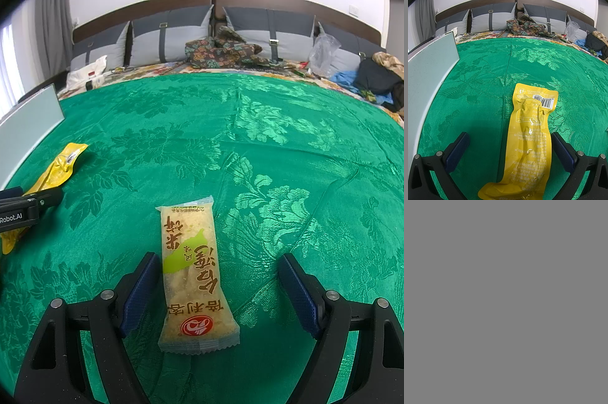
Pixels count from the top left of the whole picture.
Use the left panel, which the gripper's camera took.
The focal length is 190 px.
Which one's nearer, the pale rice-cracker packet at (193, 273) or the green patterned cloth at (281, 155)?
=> The pale rice-cracker packet.
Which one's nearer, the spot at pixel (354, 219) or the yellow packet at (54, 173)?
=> The spot at pixel (354, 219).
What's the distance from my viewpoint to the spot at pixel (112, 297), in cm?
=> Roughly 7.0 centimetres.
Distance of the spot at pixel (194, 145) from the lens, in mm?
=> Roughly 203 millimetres.
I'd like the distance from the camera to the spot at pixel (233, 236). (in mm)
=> Roughly 131 millimetres.
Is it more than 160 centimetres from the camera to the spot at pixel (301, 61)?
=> Nope.
